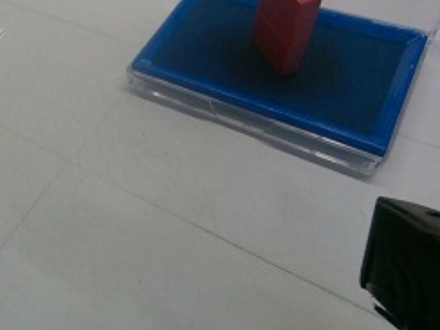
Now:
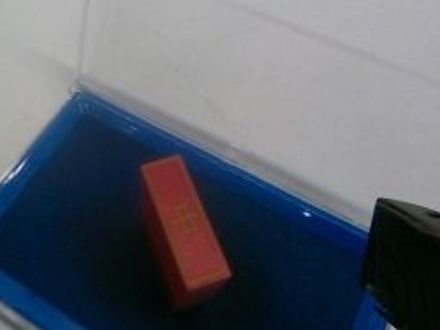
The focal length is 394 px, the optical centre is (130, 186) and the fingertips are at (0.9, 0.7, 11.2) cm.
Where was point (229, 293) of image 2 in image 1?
[311, 65]
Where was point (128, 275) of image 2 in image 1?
[247, 63]
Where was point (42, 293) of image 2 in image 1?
[197, 76]
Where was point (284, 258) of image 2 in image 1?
[344, 46]
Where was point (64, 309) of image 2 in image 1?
[212, 82]
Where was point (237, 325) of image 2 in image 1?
[319, 78]
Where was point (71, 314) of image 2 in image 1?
[216, 83]
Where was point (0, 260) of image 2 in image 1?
[167, 65]
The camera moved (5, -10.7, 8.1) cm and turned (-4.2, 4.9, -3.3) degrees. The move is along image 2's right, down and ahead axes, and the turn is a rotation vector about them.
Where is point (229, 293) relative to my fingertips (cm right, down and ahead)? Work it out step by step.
In image 1: (311, 65)
Lens distortion: small
With the camera's turn undone = (311, 65) rotated by (4.2, -4.9, 3.3) degrees = (283, 47)
Disparity in y = 47 - 293 = -246 px
Pixels from centre = 47 - 186 = -139 px
Depth = (focal length * move down - pixels from centre * move ahead) / disparity = (394 * (-10.7) - (-139) * 8.1) / (-246) = (-4215.8 - (-1125.9)) / (-246) = -3089.9 / (-246) = 12.6 cm
Right of the camera = (x - centre x) * depth / focal length = (229 - 130) * 12.6 / 394 = 3.2 cm
Down from the camera = (y - centre y) * depth / focal length = (293 - 186) * 12.6 / 394 = 3.4 cm
Offset = (right, down, depth) - fingertips = (3.2, 3.4, 12.6) - (0.9, 0.7, 11.2) = (2.3, 2.7, 1.4) cm
Between the fingers? no
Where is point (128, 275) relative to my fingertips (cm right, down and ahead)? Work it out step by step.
In image 1: (247, 63)
Lens distortion: small
With the camera's turn undone = (247, 63) rotated by (4.2, -4.9, 3.3) degrees = (221, 40)
Disparity in y = 40 - 275 = -235 px
Pixels from centre = 40 - 186 = -146 px
Depth = (focal length * move down - pixels from centre * move ahead) / disparity = (394 * (-10.7) - (-146) * 8.1) / (-235) = (-4215.8 - (-1182.6)) / (-235) = -3033.2 / (-235) = 12.9 cm
Right of the camera = (x - centre x) * depth / focal length = (128 - 130) * 12.9 / 394 = -0.1 cm
Down from the camera = (y - centre y) * depth / focal length = (275 - 186) * 12.9 / 394 = 2.9 cm
Offset = (right, down, depth) - fingertips = (-0.1, 2.9, 12.9) - (0.9, 0.7, 11.2) = (-1.0, 2.2, 1.7) cm
Between the fingers? no
